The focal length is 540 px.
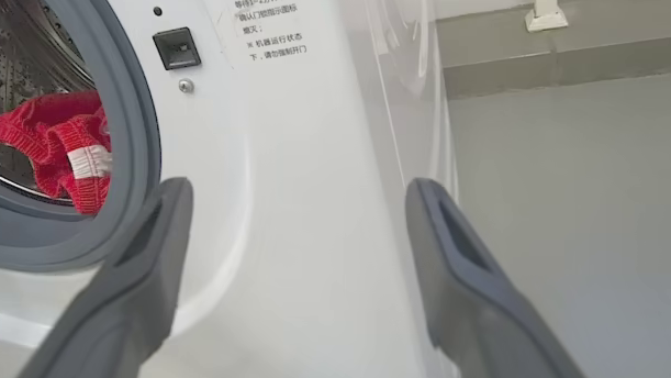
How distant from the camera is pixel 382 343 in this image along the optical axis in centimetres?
35.3

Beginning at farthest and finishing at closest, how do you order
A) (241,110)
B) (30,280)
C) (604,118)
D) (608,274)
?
(604,118), (608,274), (30,280), (241,110)

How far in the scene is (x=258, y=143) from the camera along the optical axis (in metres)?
0.27

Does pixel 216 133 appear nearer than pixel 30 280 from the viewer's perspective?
Yes

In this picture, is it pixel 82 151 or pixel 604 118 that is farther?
pixel 604 118

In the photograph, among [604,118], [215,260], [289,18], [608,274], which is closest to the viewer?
[289,18]

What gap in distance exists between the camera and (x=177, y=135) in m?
0.30

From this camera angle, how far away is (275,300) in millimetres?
348

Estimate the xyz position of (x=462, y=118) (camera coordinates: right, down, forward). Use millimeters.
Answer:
(218, -124, 957)

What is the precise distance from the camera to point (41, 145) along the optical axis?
435 mm

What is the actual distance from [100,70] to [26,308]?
276mm

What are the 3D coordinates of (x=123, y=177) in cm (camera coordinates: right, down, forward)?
(-13.3, -0.7, 33.0)

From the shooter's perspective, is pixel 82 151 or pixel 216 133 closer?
pixel 216 133

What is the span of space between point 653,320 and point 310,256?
0.44 metres

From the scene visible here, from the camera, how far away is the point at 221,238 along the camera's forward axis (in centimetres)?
34.4

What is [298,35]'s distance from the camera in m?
0.23

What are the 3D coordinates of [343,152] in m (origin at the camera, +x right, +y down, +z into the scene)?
(0.003, -0.018, 0.266)

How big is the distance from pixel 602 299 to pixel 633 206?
0.532 ft

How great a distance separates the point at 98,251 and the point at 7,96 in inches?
12.23

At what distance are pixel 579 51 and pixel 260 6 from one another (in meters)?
0.82

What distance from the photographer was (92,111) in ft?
1.48

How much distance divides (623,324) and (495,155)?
1.086 feet

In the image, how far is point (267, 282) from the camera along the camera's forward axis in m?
0.34
